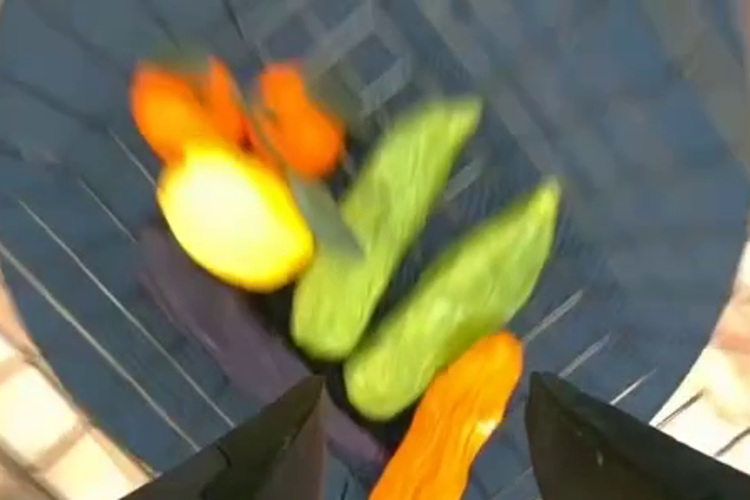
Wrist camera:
1. If someone blew on the yellow lemon from the side facing the middle of the photo, which way would it drift in the image, left or right?
left
2. If the yellow lemon tows the orange pepper at (x=445, y=440) behind it, which way is the pair heading in the image, left or right?
left
3. With y measured downward from the top of the image, whose center has the lower y number, the yellow lemon or the orange pepper at (x=445, y=440)?
the yellow lemon
